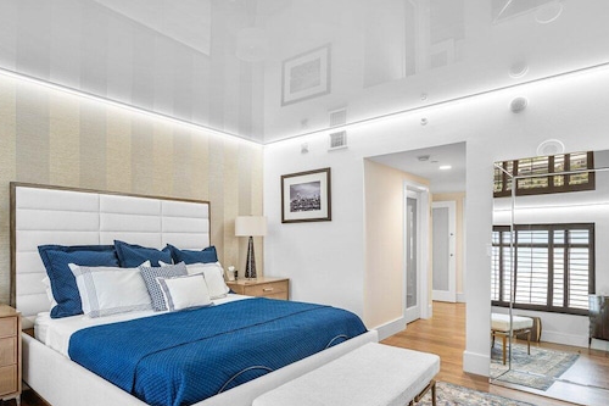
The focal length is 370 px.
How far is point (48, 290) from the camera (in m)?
3.078
